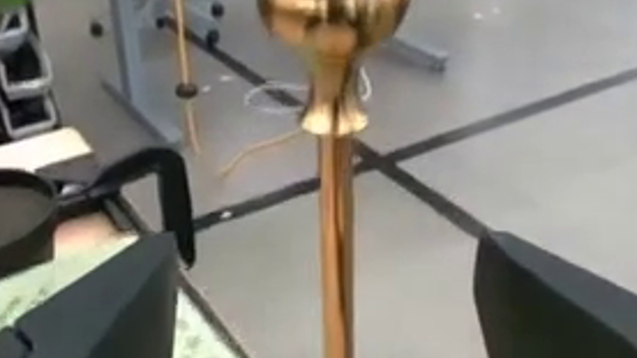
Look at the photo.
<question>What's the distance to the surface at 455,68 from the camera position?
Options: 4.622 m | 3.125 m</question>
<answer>3.125 m</answer>
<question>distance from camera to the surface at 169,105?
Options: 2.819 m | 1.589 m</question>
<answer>2.819 m</answer>
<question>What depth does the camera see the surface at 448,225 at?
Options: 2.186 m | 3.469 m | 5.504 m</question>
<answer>2.186 m</answer>
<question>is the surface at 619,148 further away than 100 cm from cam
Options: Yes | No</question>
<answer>Yes</answer>
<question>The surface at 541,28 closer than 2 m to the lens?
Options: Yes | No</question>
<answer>No</answer>
